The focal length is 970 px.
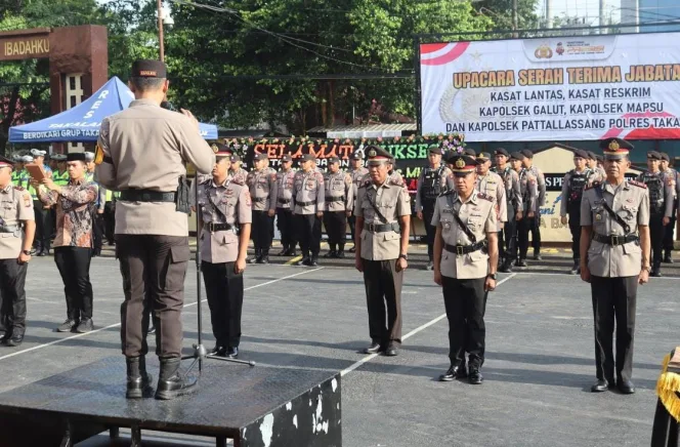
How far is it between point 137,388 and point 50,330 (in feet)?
19.3

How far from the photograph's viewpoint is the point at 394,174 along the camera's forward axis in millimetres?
9703

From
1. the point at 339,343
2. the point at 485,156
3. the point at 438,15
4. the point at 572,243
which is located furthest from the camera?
the point at 438,15

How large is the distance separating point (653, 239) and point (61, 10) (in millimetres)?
30798

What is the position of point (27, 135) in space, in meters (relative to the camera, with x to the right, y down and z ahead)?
(-6.21, -1.74, 19.17)

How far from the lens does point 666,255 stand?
53.8ft

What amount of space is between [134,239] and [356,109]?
33036mm

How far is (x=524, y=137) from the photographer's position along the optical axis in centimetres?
1922

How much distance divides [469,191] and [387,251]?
52.9 inches

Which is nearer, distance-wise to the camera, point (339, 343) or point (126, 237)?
point (126, 237)

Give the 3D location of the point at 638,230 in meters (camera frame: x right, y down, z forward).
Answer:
(2.50, 0.06, 8.08)

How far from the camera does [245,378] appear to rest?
6.07 meters

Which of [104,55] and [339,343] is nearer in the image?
[339,343]

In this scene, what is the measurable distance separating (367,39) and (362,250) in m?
24.8

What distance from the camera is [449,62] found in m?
19.5

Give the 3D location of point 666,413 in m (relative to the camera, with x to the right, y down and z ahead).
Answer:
(1.61, 0.94, 4.78)

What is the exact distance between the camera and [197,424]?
194 inches

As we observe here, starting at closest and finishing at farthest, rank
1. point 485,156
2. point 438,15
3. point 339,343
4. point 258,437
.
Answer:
point 258,437 < point 339,343 < point 485,156 < point 438,15

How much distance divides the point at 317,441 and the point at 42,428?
160 cm

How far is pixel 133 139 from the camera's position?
543 centimetres

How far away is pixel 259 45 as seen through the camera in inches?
1394

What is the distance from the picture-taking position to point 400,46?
34.2 meters

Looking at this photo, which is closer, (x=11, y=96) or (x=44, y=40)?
(x=44, y=40)
